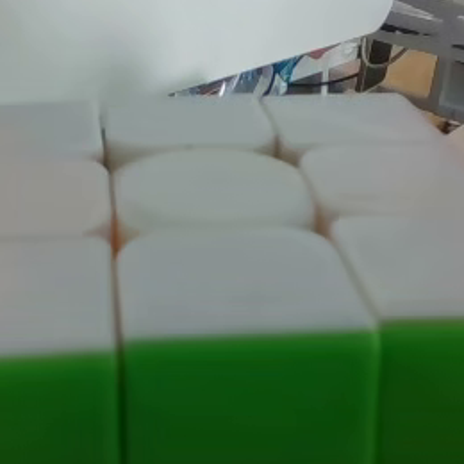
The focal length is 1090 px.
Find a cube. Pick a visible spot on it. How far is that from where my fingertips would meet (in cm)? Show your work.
Where the fingertips would meet: pixel (206, 389), depth ≈ 12.0 cm
Cube: pixel (248, 356), depth ≈ 7.4 cm
Ahead = object depth − fingertip depth = 7.4 − 12.0 = -4.6 cm
Right of the fingertips ≈ 0.2 cm
Down from the fingertips ≈ -1.3 cm
Total distance = √(ahead² + right² + down²) = √((-4.6)² + 0.2² + (-1.3)²) = 4.8 cm
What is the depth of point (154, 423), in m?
0.075
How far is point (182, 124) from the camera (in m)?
0.114
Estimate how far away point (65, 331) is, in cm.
7.5
